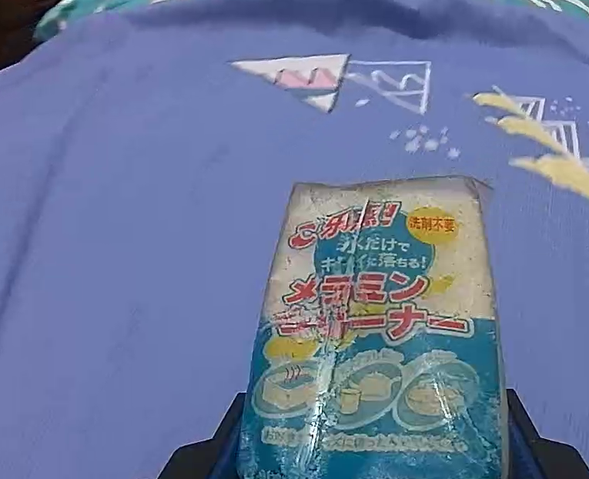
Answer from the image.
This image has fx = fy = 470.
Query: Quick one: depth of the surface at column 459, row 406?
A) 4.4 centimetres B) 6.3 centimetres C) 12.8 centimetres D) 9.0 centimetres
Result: D
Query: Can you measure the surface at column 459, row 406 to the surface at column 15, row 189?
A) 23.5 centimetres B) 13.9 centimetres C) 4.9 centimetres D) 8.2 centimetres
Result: A
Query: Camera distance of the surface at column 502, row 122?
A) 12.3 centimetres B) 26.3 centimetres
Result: B
